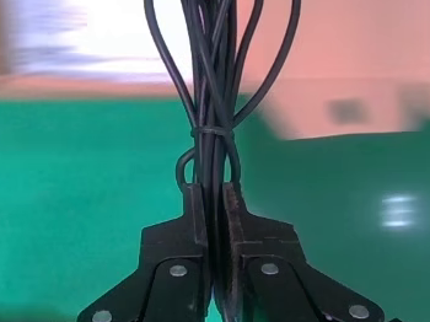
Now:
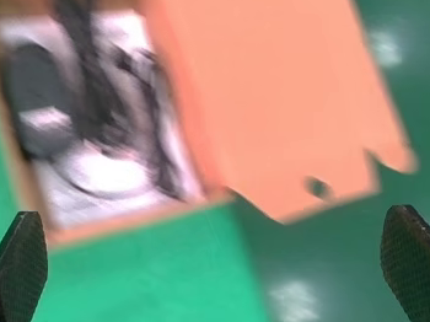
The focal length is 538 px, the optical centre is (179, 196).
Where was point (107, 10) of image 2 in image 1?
out of view
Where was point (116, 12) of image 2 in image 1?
out of view
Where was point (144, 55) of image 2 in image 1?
out of view
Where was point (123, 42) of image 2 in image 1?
out of view
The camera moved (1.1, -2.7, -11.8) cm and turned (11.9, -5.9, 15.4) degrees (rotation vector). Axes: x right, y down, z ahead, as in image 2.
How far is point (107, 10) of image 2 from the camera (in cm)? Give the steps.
Match in image 1: out of view, so can't triangulate
Depth by eye ≈ 53.3 cm
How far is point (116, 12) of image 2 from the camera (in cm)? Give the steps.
Match in image 1: out of view, so can't triangulate
Depth by eye ≈ 54.0 cm
